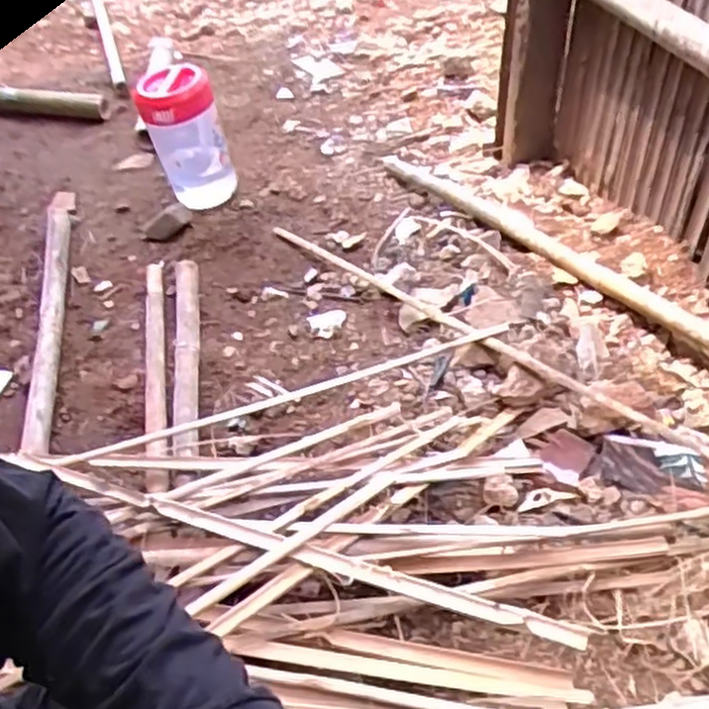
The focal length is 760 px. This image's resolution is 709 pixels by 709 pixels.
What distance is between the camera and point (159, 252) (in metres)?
1.598

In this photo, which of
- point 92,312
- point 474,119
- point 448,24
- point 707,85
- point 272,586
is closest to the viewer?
point 272,586

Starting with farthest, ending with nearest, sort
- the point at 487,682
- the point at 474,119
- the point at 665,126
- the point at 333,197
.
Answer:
the point at 474,119 → the point at 333,197 → the point at 665,126 → the point at 487,682

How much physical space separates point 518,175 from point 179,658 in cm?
138.6

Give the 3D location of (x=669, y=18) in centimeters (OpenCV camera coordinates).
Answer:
(48.3, -51.4, 115.6)

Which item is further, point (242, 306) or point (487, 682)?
point (242, 306)

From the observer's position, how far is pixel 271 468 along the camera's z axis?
1.068 metres

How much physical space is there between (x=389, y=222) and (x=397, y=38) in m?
1.117

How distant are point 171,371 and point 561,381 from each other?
0.627m

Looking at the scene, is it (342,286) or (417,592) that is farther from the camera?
(342,286)

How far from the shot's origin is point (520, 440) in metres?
1.105

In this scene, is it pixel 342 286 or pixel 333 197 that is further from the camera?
pixel 333 197

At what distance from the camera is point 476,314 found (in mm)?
1276

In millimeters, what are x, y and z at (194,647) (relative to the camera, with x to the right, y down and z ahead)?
(-83, 152, 394)

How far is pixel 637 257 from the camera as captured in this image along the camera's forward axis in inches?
50.19

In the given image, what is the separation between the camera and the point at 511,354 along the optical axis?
1.177 m

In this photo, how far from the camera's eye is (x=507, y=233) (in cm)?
141.3

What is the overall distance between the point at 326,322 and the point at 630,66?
2.241 feet

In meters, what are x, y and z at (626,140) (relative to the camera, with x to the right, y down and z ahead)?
(0.506, -0.399, 1.405)

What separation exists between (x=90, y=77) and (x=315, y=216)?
118.6cm

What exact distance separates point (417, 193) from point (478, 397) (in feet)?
2.130

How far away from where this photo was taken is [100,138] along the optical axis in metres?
1.995

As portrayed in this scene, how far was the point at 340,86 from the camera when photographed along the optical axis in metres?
2.120
